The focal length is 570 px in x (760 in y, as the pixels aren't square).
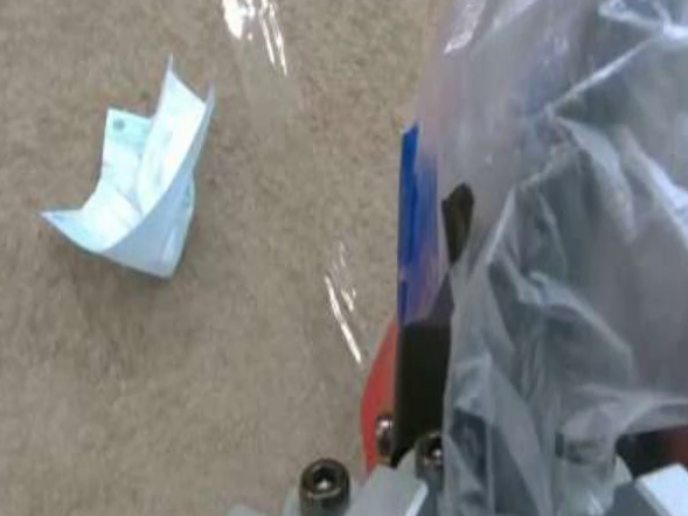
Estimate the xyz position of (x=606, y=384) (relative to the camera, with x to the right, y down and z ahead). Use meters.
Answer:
(0.040, 0.014, 0.081)

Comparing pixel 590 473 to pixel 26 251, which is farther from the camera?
pixel 26 251

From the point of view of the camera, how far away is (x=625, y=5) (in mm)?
77

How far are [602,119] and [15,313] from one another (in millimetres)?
390

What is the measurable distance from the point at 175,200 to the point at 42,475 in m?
0.146

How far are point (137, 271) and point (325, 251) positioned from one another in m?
0.126

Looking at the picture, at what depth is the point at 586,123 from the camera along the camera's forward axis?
78mm

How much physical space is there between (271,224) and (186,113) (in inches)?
3.20

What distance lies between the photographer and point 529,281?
0.080 meters

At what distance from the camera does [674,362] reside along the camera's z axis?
0.082 meters

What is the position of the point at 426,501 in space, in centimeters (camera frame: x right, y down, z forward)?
(1.3, 2.8, 8.5)

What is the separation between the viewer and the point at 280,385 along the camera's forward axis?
15.42 inches

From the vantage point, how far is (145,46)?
45.0 cm

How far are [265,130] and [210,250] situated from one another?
0.271 ft

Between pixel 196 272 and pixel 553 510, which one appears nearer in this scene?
pixel 553 510

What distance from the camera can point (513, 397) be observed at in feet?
0.266

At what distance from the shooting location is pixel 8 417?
0.366 meters

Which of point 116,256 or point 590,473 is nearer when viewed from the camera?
point 590,473

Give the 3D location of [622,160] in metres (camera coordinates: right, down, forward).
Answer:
(0.039, -0.010, 0.076)

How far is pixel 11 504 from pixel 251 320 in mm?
159

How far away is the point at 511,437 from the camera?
81 mm

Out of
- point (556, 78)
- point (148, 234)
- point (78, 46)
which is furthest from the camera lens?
point (78, 46)

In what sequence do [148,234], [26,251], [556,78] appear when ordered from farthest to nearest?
1. [26,251]
2. [148,234]
3. [556,78]
